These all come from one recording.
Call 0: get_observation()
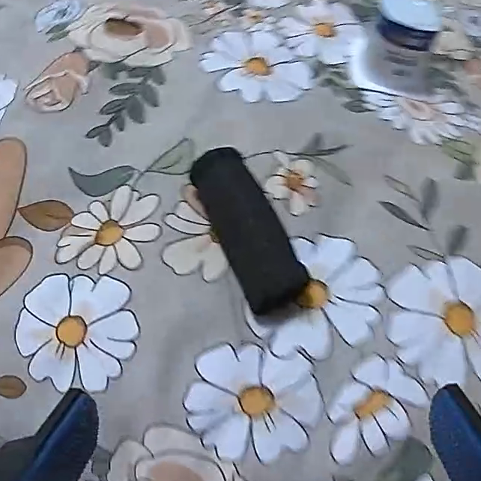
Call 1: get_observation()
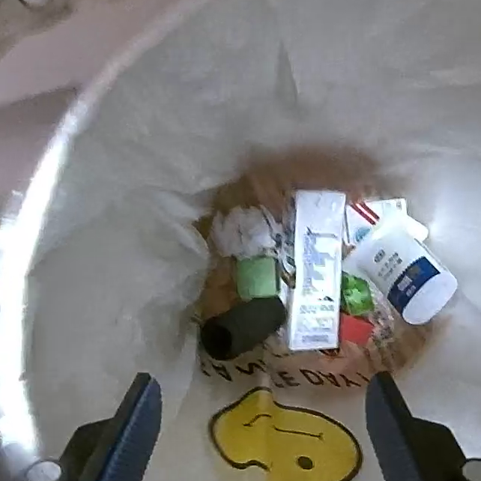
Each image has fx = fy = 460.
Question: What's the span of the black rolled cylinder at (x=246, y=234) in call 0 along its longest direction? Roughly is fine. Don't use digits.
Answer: Nine centimetres.

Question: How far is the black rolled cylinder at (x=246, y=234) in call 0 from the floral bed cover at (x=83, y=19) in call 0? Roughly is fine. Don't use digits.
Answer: Twenty-three centimetres.

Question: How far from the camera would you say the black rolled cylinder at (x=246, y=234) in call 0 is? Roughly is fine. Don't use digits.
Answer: Twenty-two centimetres.

